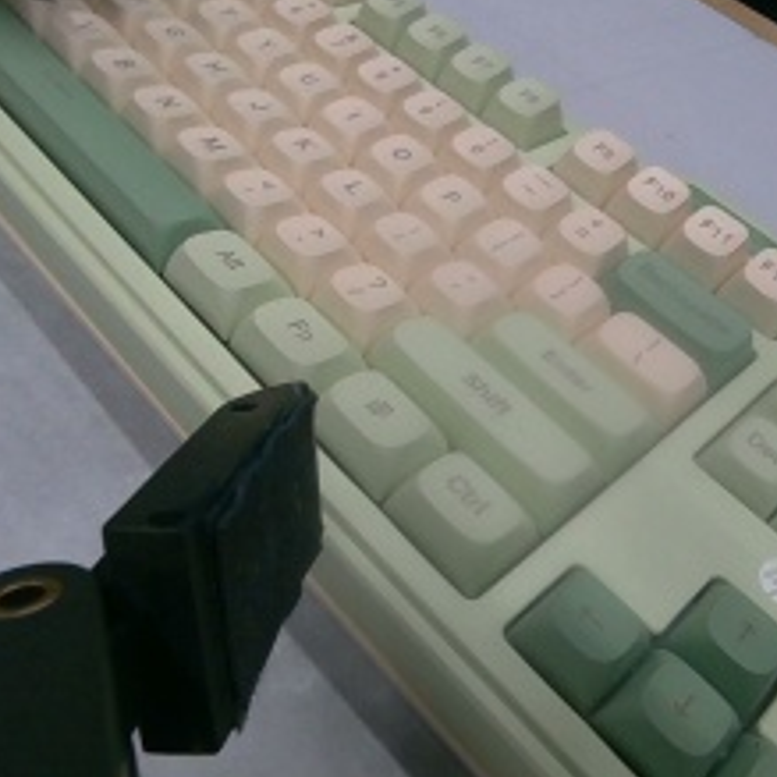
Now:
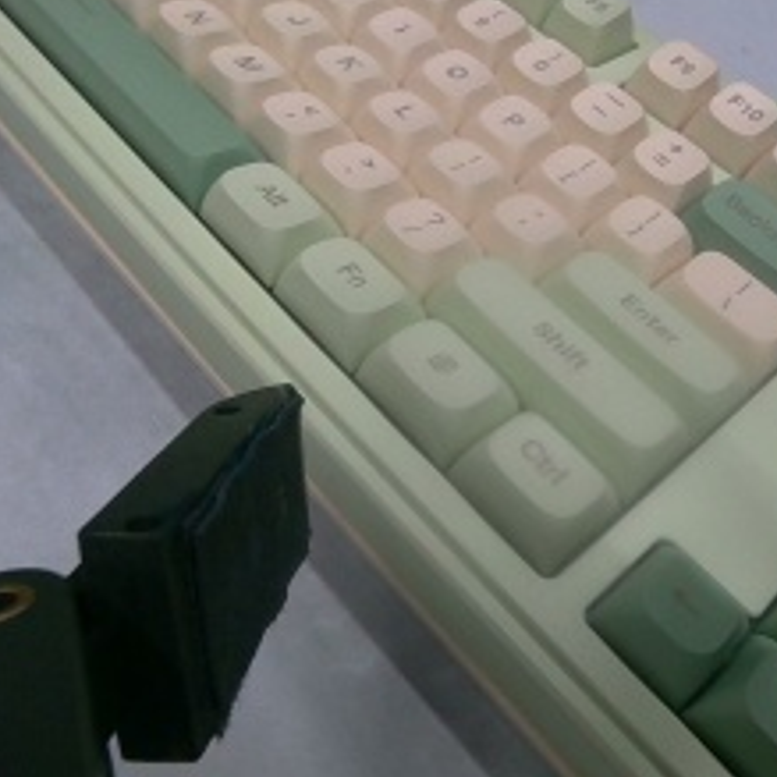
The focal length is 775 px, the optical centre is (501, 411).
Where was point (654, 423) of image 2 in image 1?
[569, 463]
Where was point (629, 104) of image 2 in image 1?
[556, 184]
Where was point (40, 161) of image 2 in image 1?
[16, 226]
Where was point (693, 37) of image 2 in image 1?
[618, 126]
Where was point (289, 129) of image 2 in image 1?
[247, 201]
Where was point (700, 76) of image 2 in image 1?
[619, 161]
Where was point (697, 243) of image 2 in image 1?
[613, 305]
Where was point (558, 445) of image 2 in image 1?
[482, 480]
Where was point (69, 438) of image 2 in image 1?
[33, 477]
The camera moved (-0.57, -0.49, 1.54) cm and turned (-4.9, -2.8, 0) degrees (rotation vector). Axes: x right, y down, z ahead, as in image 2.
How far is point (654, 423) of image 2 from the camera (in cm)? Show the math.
In image 1: (569, 463)
Lens distortion: small
Without the rotation = (569, 463) rotated by (4.9, 2.8, 0) degrees = (607, 397)
Disparity in x = 607 − 654 = -47 px
Pixels from centre = 607 − 501 = 106 px
Depth = (focal length × move right − pixels from centre × move ahead) ÷ disparity = (775 × (-0.57) − 106 × 1.54) ÷ (-47) = (-441.75 − 163.24) ÷ (-47) = -604.99 ÷ (-47) = 12.9 cm
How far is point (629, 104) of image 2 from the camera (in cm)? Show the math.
In image 1: (556, 184)
Lens distortion: small
Without the rotation = (556, 184) rotated by (4.9, 2.8, 0) degrees = (596, 109)
Disparity in x = 596 − 629 = -33 px
Pixels from centre = 596 − 501 = 95 px
Depth = (focal length × move right − pixels from centre × move ahead) ÷ disparity = (775 × (-0.57) − 95 × 1.54) ÷ (-33) = (-441.75 − 146.3) ÷ (-33) = -588.05 ÷ (-33) = 17.8 cm
